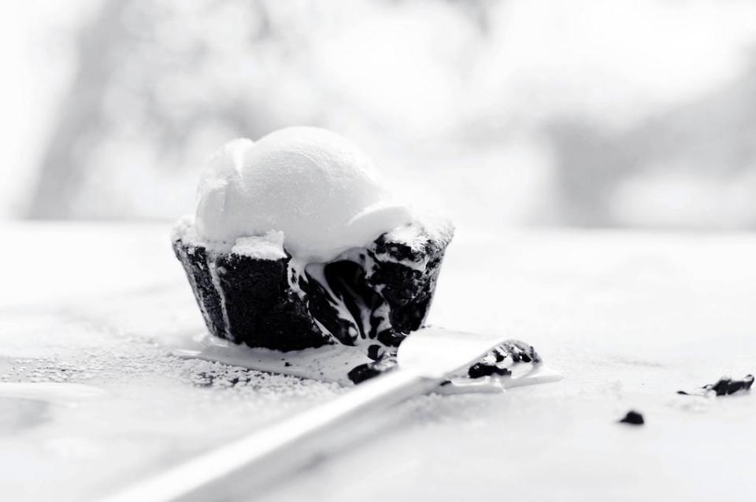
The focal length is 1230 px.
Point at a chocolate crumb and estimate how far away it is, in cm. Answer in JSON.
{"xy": [724, 386], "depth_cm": 29.4}
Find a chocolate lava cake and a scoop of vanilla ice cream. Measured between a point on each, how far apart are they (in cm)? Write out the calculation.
Chocolate lava cake: at (316, 290), depth: about 32.9 cm
Scoop of vanilla ice cream: at (296, 194), depth: about 33.1 cm
Difference across the image: about 2.6 cm
Depth difference = 33.1 - 32.9 = 0.2 cm
Distance = sqrt(difference across the image^2 + depth difference^2) = sqrt(2.6^2 + 0.2^2) = 2.6 cm
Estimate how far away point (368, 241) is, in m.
0.331
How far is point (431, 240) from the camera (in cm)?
33.2
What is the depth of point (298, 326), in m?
0.325
